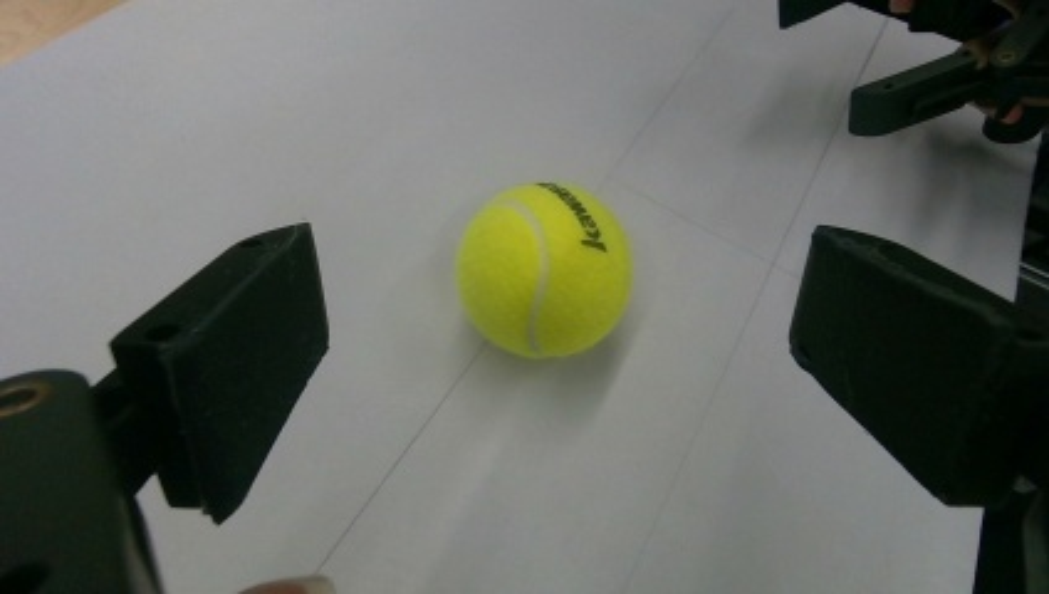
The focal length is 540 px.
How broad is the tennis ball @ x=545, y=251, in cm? 6.1
